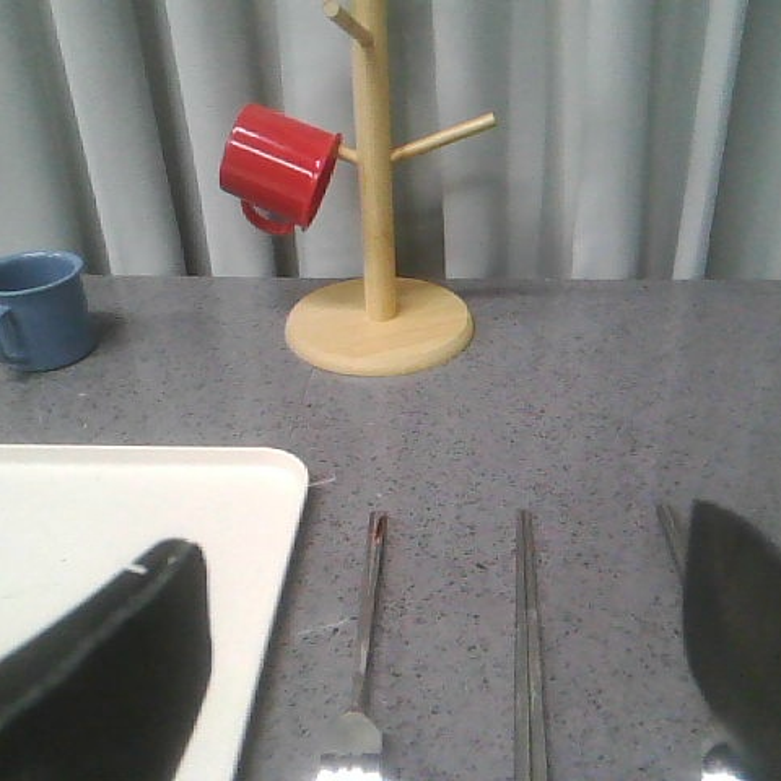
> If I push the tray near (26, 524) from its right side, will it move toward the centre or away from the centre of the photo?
away from the centre
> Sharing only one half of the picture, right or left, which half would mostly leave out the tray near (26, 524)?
right
